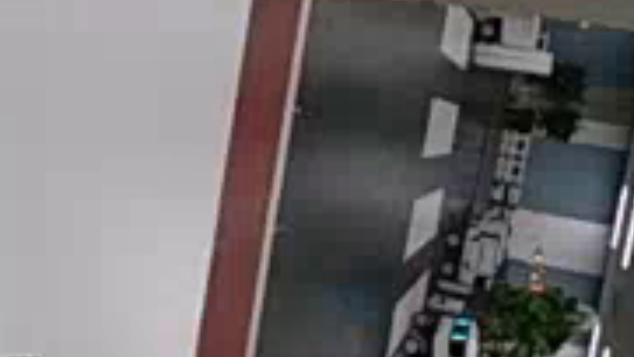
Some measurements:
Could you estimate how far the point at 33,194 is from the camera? 33.5 cm.
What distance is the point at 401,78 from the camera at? 523.6 cm.
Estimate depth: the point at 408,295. 729.8 cm.
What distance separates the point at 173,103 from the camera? 43.6 cm.
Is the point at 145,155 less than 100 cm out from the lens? Yes.
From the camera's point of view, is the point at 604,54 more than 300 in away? Yes.
